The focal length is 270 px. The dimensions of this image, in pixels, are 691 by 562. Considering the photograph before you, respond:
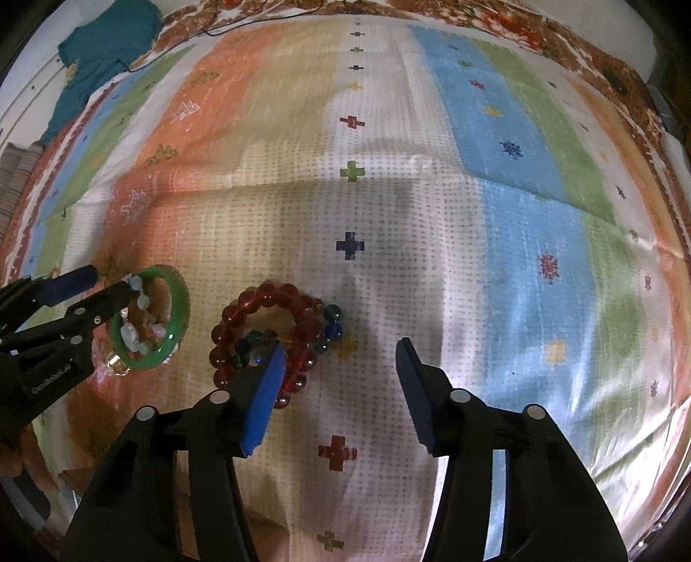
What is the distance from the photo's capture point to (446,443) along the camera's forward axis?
0.205 feet

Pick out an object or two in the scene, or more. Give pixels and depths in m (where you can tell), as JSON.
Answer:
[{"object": "patterned cloth", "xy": [380, 207], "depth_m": 0.154}, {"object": "red bead bracelet", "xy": [263, 302]}]

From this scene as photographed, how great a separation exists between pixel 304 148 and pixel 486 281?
0.493 feet

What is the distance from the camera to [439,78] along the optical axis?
208 millimetres

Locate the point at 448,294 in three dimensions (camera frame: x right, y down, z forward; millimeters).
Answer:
(57, 6, 138)

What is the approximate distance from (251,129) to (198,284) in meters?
0.135

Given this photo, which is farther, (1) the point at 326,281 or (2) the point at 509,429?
(1) the point at 326,281

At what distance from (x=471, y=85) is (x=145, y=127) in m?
0.376

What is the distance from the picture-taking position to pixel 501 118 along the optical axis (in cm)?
19.0

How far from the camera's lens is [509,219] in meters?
0.148

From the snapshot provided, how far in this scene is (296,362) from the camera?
0.120 metres

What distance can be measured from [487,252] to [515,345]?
0.058 metres

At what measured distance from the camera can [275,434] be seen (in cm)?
12.1

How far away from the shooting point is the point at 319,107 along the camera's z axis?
0.189 m

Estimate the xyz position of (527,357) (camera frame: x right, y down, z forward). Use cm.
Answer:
(11.0, 4.5, 12.8)

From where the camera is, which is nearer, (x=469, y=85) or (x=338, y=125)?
(x=338, y=125)

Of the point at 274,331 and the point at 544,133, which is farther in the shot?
the point at 544,133

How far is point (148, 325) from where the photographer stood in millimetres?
141
